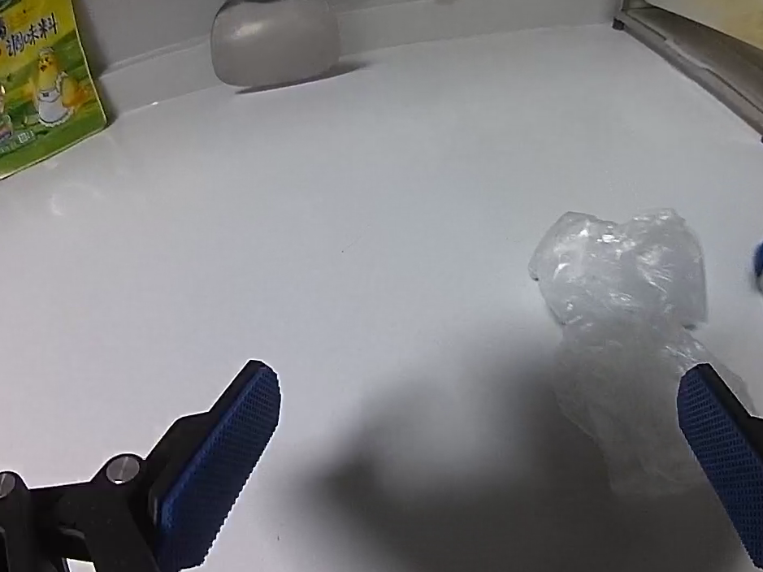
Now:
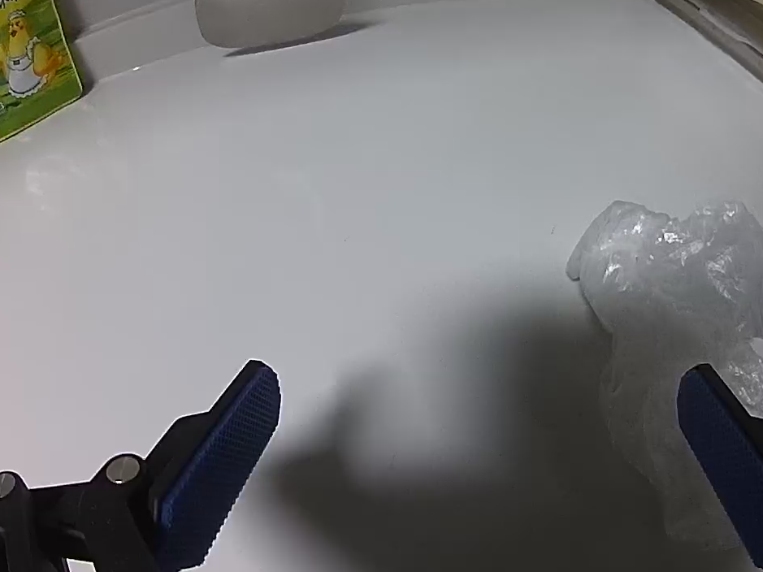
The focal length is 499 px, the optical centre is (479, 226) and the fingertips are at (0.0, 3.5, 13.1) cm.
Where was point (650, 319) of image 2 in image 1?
[592, 306]
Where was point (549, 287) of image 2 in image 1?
[514, 286]
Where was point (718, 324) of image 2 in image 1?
[650, 309]
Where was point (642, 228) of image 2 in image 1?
[587, 233]
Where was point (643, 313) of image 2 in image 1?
[586, 301]
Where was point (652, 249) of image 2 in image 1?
[593, 249]
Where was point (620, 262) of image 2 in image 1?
[568, 260]
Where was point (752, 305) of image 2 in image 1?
[677, 291]
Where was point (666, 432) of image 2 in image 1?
[611, 404]
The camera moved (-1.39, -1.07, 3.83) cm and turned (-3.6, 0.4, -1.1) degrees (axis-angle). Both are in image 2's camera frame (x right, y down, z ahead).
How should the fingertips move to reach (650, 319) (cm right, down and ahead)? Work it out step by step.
In image 1: (592, 306)
Lens distortion: too large to triangulate
Depth by eye ≈ 16.3 cm
Right of the camera ≈ 5.9 cm
Down from the camera ≈ 3.2 cm
From the fingertips = (right, down, depth) - fingertips = (5.9, 3.2, 16.3) - (0.0, 3.5, 13.1) = (5.9, -0.3, 3.2) cm
Between the fingers? no
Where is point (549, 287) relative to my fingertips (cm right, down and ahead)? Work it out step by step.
In image 1: (514, 286)
Lens distortion: small
With the camera's turn undone = (514, 286) rotated by (3.6, -0.4, 1.1) degrees = (509, 255)
Parallax in x = 509 - 549 = -40 px
Pixels from centre = 509 - 479 = 30 px
Depth = (focal length × move right - pixels from centre × move ahead) / parallax = (499 × (-1.39) - 30 × 3.83) / (-40) = (-693.61 - 114.9) / (-40) = -808.51 / (-40) = 20.2 cm
Right of the camera = (x - centre x) × depth / focal length = (549 - 479) × 20.2 / 499 = 2.8 cm
Down from the camera = (y - centre y) × depth / focal length = (287 - 226) × 20.2 / 499 = 2.5 cm
From the fingertips = (right, down, depth) - fingertips = (2.8, 2.5, 20.2) - (0.0, 3.5, 13.1) = (2.8, -1.0, 7.1) cm
Between the fingers? no
